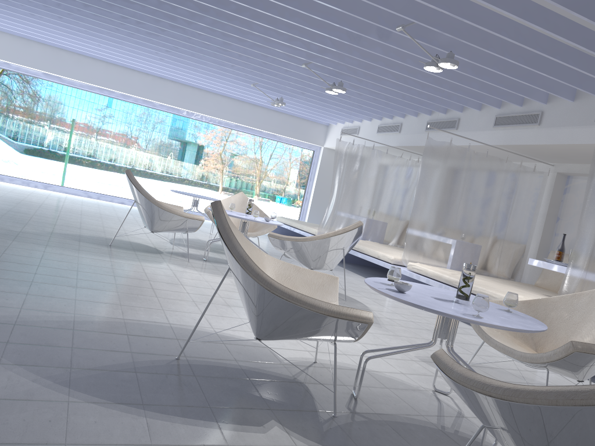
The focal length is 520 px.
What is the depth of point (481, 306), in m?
2.057
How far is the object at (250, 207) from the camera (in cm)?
549.6
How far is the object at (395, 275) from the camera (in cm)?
246.7
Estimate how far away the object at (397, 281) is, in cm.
230.4
